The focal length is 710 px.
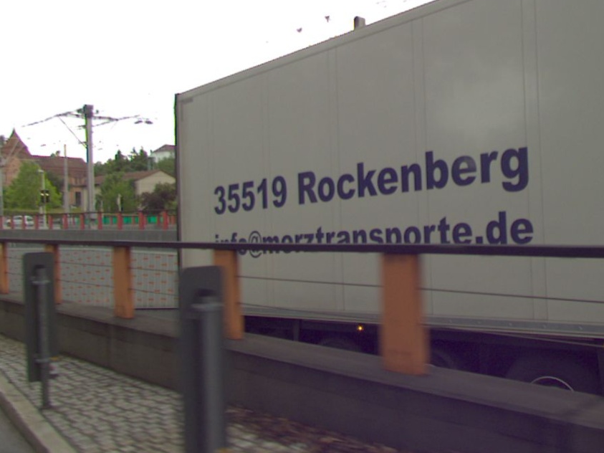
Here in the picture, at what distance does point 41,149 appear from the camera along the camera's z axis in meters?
45.9

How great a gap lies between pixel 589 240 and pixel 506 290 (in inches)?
19.9

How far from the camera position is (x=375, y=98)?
6822 millimetres

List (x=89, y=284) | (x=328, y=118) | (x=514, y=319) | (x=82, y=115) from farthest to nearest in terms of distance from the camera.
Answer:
(x=82, y=115) → (x=89, y=284) → (x=328, y=118) → (x=514, y=319)

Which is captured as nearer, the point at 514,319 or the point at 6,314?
the point at 514,319

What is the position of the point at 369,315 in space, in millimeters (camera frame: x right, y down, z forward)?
(666, 838, 6870)

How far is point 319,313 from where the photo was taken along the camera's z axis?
745 cm

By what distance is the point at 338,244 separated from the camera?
4.59 meters

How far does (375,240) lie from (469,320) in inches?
77.0

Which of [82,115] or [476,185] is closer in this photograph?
[476,185]

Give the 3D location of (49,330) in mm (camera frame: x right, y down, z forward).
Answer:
(-2759, 1122, 8355)

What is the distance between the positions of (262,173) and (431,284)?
440 cm

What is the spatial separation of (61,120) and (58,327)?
37.8 metres

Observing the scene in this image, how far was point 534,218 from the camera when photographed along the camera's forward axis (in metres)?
5.43

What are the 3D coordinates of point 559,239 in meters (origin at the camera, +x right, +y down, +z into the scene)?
(1.25, 0.06, 3.35)

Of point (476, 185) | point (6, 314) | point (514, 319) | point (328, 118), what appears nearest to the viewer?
point (514, 319)

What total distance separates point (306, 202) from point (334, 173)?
0.54 metres

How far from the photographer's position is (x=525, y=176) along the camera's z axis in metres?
5.45

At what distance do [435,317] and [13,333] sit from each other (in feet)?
18.7

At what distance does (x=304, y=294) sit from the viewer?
773 cm

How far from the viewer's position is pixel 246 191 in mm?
8533

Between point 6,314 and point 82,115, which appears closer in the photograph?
point 6,314

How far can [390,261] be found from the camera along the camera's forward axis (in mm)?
4230
